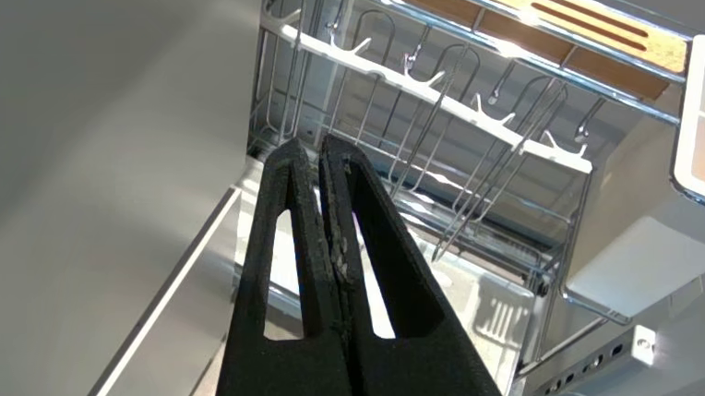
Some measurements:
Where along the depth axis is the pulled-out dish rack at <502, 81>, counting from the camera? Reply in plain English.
Somewhere near 51.1 cm.
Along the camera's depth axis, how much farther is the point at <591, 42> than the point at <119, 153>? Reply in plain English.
I'd say 19.8 cm.
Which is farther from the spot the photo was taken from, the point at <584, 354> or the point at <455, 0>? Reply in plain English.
The point at <584, 354>, by depth.
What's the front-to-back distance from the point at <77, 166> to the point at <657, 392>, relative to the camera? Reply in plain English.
That's about 28.9 cm.
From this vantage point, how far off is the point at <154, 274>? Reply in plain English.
It's roughly 38.0 cm from the lens.
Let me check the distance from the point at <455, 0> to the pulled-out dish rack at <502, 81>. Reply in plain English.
~7.9 cm
